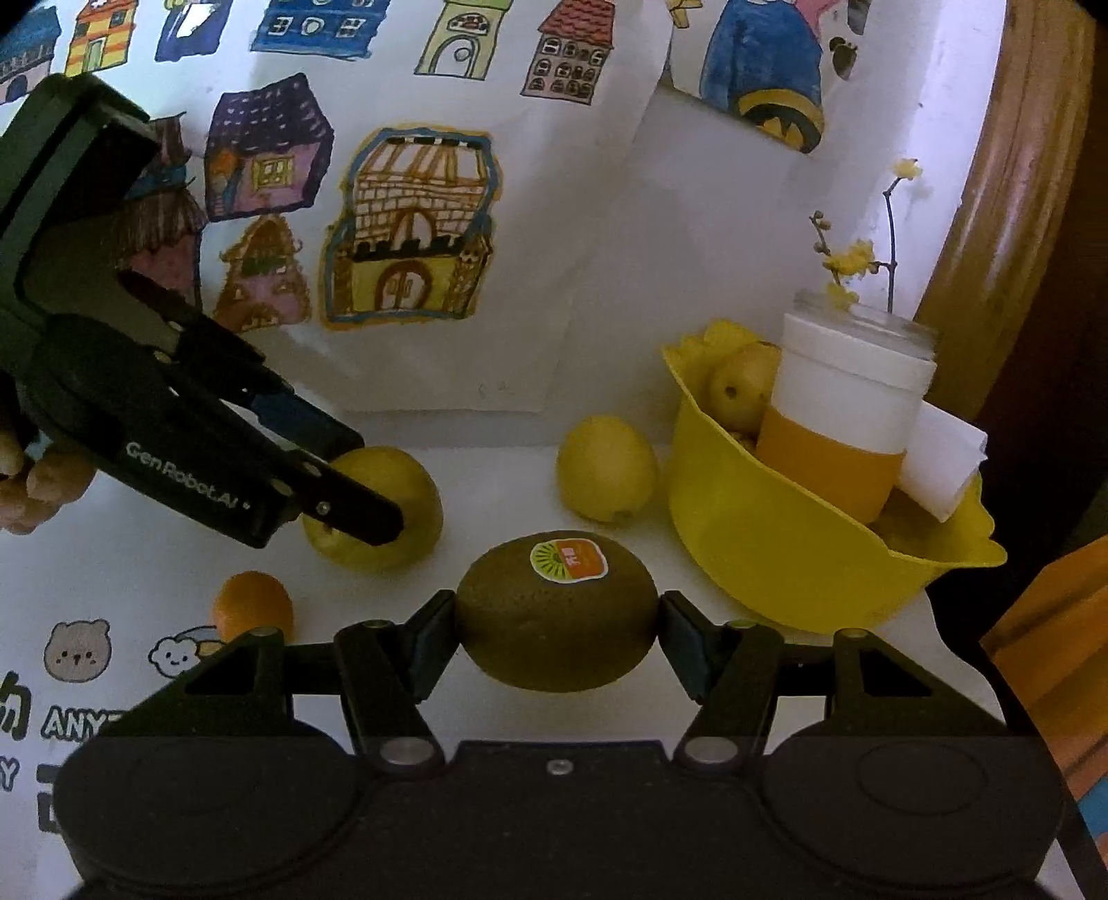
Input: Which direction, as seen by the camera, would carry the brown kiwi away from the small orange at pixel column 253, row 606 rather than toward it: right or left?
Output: right
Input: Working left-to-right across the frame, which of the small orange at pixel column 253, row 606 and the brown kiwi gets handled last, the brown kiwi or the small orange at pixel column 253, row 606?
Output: the brown kiwi
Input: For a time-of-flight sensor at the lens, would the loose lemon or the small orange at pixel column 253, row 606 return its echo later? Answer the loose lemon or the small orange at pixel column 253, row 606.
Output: the loose lemon
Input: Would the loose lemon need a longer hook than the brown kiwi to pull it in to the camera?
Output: yes
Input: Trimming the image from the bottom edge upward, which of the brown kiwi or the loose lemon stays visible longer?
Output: the loose lemon
